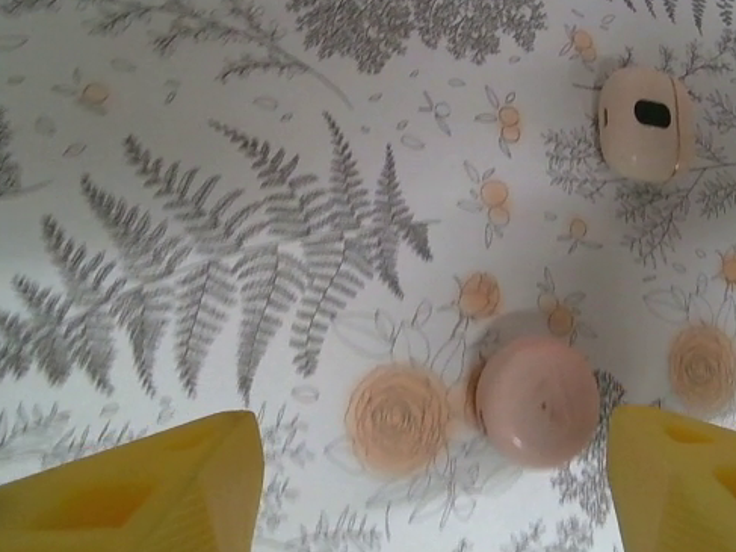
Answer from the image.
deeper of the pale earbud and the flowered table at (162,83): pale earbud
the case at (537,403) → the flowered table length (centimeters): 18.1
the case camera distance (centimeters): 21.7
